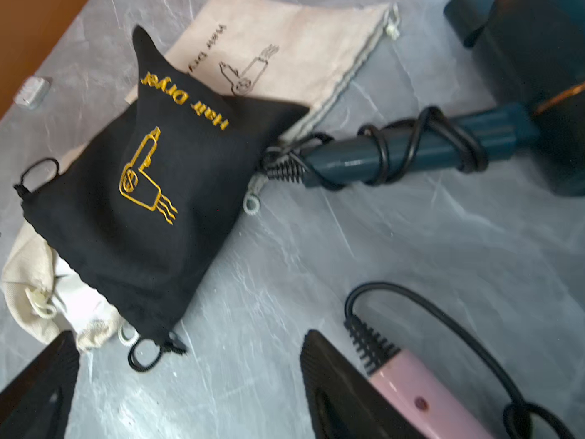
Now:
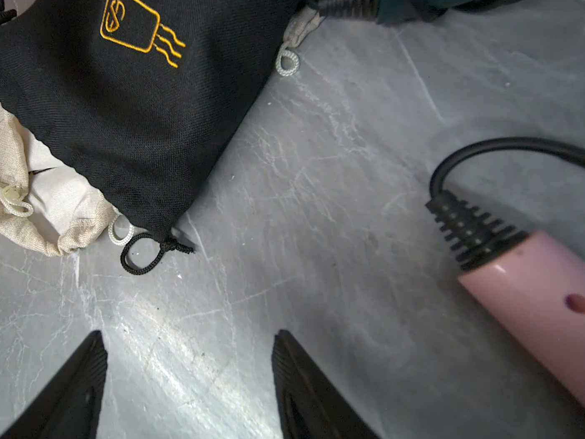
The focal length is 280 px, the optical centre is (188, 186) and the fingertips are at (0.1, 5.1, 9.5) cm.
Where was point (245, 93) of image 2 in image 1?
[220, 233]
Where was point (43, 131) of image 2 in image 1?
[77, 265]
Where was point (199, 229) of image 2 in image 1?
[190, 333]
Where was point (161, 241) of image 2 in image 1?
[160, 344]
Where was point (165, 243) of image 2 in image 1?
[164, 346]
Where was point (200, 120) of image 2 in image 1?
[188, 259]
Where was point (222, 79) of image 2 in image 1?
[202, 232]
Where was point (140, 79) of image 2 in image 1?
[147, 225]
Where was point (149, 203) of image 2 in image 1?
[151, 316]
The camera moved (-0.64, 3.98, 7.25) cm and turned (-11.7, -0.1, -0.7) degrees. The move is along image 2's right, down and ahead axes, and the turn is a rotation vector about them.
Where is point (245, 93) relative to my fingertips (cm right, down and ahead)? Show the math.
In image 1: (220, 233)
Lens distortion: small, but non-square pixels can throw off triangulation
Depth by eye ≈ 16.5 cm
Right of the camera ≈ 3.4 cm
Down from the camera ≈ -5.1 cm
From the fingertips = (right, down, depth) - fingertips = (3.4, -5.1, 16.5) - (0.1, 5.1, 9.5) = (3.3, -10.2, 7.0) cm
Between the fingers? no
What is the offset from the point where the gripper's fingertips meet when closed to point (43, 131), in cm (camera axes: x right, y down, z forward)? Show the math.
In image 1: (77, 265)
Lens distortion: small, but non-square pixels can throw off triangulation
Depth by eye ≈ 16.5 cm
Right of the camera ≈ -8.5 cm
Down from the camera ≈ -3.0 cm
From the fingertips = (right, down, depth) - fingertips = (-8.5, -3.0, 16.5) - (0.1, 5.1, 9.5) = (-8.6, -8.1, 7.0) cm
Between the fingers? no
